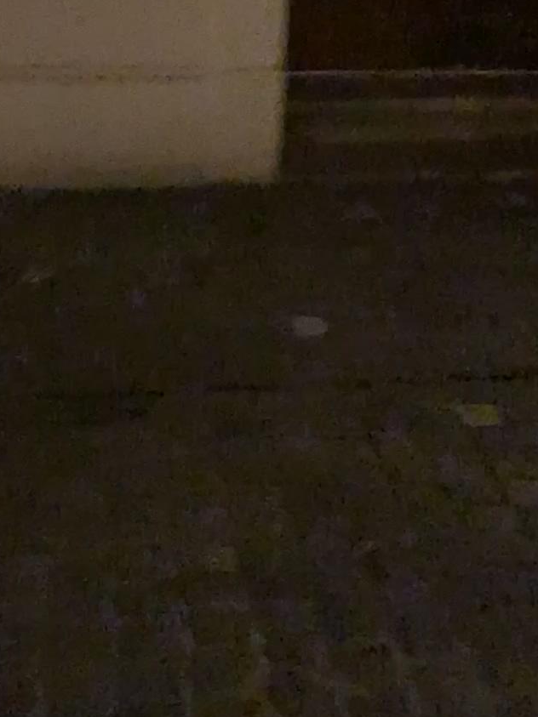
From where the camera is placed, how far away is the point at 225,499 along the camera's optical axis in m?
2.56

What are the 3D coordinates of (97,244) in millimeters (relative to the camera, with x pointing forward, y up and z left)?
(3621, 304, 459)

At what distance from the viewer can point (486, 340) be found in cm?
327

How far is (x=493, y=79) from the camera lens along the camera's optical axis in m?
4.70

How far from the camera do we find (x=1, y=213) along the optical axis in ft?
12.3

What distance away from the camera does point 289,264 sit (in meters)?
3.59

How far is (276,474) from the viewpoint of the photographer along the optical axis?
8.72 feet

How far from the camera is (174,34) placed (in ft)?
12.6

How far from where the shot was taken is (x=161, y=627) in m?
2.18

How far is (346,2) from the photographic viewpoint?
14.7ft
